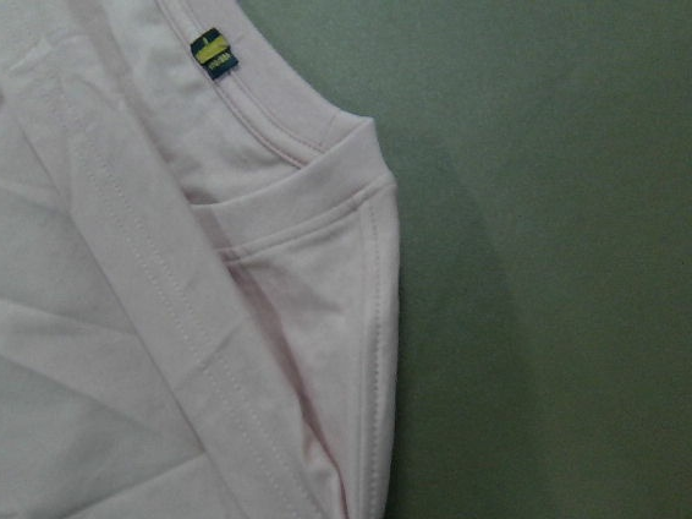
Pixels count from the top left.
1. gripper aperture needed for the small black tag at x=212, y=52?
About 1.2 cm.
